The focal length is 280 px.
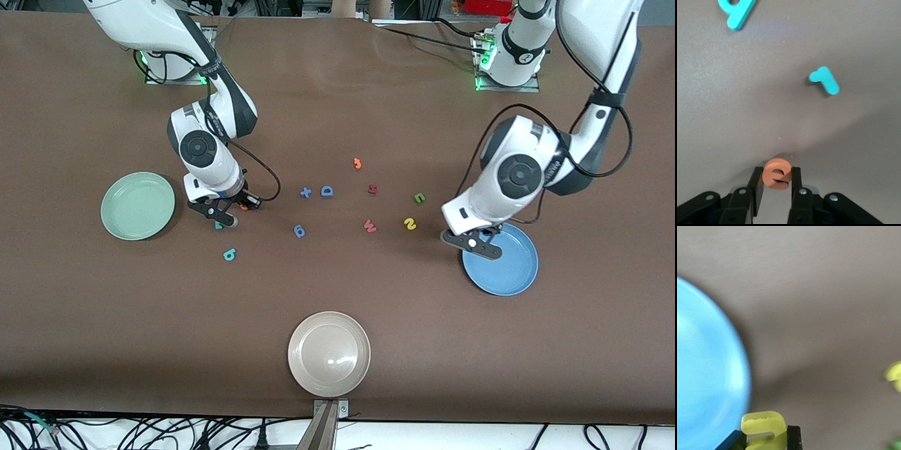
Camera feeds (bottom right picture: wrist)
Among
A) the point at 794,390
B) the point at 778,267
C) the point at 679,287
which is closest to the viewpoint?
the point at 679,287

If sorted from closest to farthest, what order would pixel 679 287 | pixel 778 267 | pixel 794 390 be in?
pixel 679 287, pixel 778 267, pixel 794 390

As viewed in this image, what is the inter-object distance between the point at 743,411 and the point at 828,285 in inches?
5.24

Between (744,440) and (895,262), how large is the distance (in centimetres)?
19.4

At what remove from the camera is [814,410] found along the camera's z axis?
272mm

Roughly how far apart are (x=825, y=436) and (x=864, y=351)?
0.09 metres

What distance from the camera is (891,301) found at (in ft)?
0.83

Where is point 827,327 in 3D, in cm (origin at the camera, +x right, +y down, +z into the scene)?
(3.5, -0.9, 25.6)

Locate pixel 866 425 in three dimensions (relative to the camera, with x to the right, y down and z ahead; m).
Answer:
(0.077, 0.087, 0.278)

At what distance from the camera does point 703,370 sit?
25.0cm

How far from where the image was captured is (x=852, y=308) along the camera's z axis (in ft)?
0.83

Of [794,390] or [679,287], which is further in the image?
[794,390]

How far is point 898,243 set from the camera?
0.798 feet

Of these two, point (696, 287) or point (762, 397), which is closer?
point (696, 287)

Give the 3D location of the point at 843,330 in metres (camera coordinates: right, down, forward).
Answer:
(0.049, -0.007, 0.257)

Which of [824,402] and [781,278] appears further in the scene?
[824,402]

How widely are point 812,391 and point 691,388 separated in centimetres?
11.3

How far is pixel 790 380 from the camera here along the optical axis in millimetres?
264

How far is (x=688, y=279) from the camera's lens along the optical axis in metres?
0.24

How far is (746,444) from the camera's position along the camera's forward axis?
149mm

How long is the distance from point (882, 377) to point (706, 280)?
0.19 metres

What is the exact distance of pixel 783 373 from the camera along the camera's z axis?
0.26 m

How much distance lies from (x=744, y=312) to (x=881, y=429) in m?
0.18
